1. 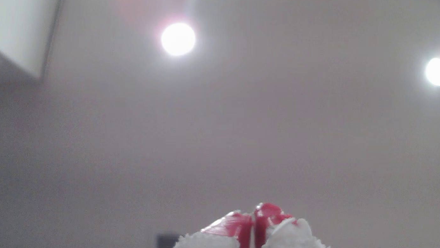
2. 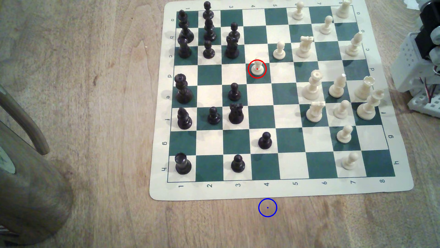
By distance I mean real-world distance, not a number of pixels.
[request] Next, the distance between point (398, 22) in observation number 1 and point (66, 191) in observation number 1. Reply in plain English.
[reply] The straight-line distance between point (398, 22) in observation number 1 and point (66, 191) in observation number 1 is 38.4 inches.
